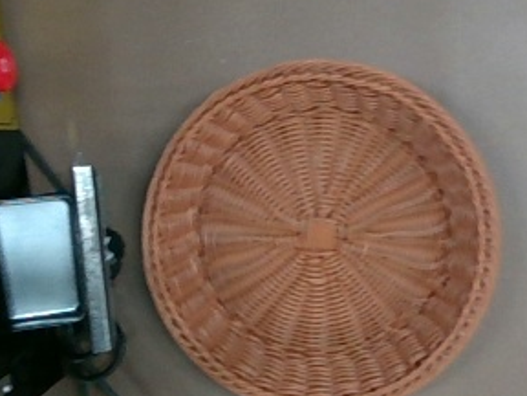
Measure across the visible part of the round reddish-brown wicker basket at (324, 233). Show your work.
Physical span: about 29.1 cm
Edges: (143, 237), (498, 237)
Apparent span = 498 - 143 = 355 px
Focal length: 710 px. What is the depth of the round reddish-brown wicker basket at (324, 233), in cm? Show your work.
Depth = focal length * physical span / apparent span = 710 * 29.1 / 355 = 58.2 cm
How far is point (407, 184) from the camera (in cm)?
61.2
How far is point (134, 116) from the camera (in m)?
0.635
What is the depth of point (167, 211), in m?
0.596
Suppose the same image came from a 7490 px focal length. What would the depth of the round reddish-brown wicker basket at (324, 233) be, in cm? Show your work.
Depth = focal length * physical span / apparent span = 7490 * 29.1 / 355 = 614.0 cm
